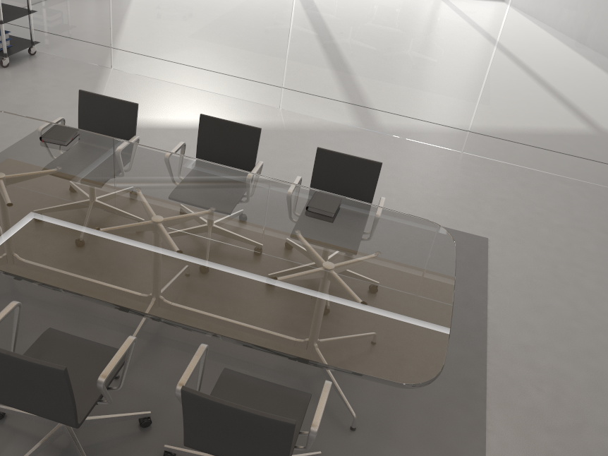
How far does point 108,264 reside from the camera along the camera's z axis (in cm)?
281

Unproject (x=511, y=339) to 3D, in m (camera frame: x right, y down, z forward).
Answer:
(1.29, 0.70, 3.90)

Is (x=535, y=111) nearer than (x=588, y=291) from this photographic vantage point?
No

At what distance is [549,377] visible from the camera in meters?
3.67

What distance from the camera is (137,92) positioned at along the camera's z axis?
20.5ft

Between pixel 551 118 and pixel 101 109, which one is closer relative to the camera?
pixel 101 109

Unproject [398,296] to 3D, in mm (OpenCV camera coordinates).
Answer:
(443, 321, 2918)

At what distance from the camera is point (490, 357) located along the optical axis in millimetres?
3741

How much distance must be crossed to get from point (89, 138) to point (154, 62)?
2992mm

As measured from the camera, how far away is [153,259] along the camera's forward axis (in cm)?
288

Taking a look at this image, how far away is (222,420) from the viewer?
2220 mm

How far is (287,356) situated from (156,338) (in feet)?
4.00

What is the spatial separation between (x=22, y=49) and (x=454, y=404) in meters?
5.53

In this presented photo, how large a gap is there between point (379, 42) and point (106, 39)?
2848 mm

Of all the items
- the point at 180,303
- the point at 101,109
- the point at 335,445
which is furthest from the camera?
the point at 101,109

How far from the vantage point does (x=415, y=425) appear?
3216 millimetres

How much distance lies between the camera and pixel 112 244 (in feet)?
9.62

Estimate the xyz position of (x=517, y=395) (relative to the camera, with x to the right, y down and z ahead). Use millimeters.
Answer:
(1199, 942, 3509)

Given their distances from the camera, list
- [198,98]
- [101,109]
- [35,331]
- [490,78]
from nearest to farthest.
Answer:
[35,331] < [101,109] < [490,78] < [198,98]

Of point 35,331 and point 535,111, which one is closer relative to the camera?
point 35,331

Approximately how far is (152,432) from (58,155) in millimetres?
1649

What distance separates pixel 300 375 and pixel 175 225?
41.5 inches

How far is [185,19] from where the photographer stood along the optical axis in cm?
619
